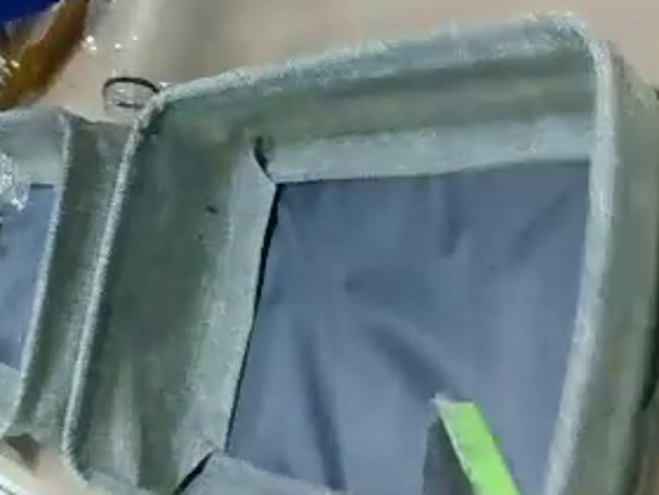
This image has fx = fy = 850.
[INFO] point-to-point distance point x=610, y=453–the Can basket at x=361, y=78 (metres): 0.195
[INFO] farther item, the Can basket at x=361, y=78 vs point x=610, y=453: Can basket at x=361, y=78
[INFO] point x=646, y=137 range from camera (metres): 0.304
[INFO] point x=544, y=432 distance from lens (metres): 0.346
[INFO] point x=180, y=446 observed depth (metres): 0.480
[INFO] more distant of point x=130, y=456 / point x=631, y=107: point x=130, y=456
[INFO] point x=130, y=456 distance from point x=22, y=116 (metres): 0.253
